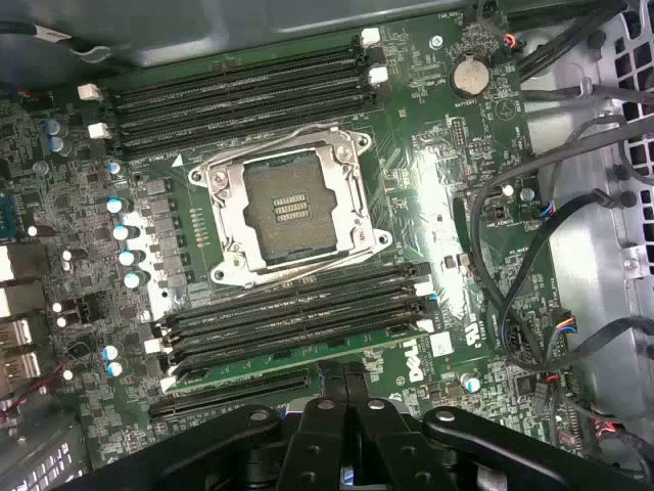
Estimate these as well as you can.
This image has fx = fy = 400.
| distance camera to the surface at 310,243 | 0.225 metres. |
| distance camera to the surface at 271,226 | 0.224 metres. |
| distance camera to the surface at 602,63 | 0.224 metres. |
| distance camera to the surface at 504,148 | 0.230 metres. |
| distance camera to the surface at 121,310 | 0.225 metres. |
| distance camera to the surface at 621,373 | 0.242 metres. |
